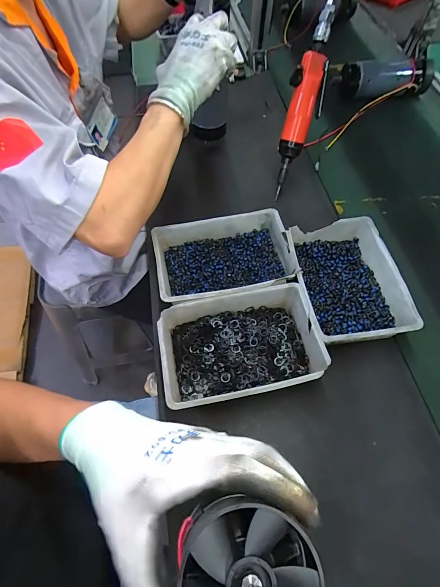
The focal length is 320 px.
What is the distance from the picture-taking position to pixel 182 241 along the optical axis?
541 millimetres

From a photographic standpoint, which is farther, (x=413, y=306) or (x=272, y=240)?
(x=272, y=240)

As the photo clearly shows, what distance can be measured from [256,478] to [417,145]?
79.5 cm

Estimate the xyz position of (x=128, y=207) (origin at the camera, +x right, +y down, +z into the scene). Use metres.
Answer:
(-0.113, -0.103, 0.403)

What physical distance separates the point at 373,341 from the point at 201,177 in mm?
537

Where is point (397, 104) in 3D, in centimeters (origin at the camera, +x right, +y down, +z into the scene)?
(41.7, -43.8, 80.0)

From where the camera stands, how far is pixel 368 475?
376 millimetres

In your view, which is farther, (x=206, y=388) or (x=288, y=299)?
(x=288, y=299)

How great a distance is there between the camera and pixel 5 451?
301mm

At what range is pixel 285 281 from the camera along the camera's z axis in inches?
18.52

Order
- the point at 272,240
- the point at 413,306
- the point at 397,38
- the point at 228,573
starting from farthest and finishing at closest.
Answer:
the point at 397,38 → the point at 272,240 → the point at 413,306 → the point at 228,573

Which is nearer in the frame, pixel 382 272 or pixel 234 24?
pixel 382 272

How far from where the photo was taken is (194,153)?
72.5 cm

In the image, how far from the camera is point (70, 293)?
28.09 inches

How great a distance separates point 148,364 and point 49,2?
0.919 m

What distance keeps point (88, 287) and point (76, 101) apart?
0.343 metres

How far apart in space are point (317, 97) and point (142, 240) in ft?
1.442

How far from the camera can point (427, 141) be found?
72.8 centimetres

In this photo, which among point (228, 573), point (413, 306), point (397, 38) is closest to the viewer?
point (228, 573)

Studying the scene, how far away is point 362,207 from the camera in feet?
2.113

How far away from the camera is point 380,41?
1.055 m

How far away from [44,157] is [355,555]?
568 mm

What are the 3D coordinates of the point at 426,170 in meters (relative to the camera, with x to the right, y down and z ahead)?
(0.425, -0.250, 0.691)
